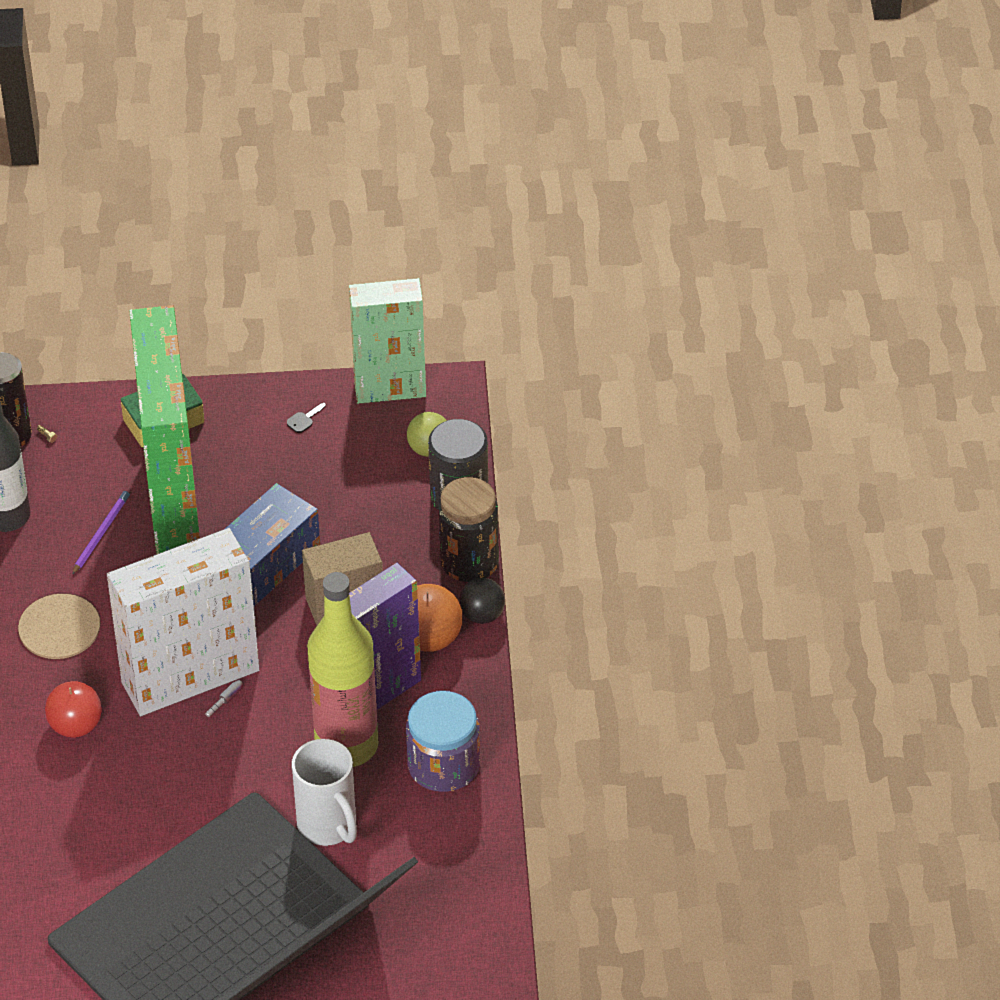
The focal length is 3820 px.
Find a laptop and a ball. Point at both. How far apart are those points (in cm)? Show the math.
Laptop: pixel (214, 912), depth ≈ 440.8 cm
Ball: pixel (482, 600), depth ≈ 466.1 cm
Offset across the image ≈ 46.9 cm
Depth offset = 466.1 - 440.8 = 25.3 cm
Total distance = √(offset across the image² + depth offset²) = √(46.9² + 25.3²) = 53.3 cm
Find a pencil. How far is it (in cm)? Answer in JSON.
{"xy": [101, 531], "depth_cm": 479.4}
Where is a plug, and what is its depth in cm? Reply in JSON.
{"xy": [226, 696], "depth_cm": 461.6}
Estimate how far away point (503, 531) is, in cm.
595.4
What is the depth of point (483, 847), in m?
4.481
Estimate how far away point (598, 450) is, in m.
6.063
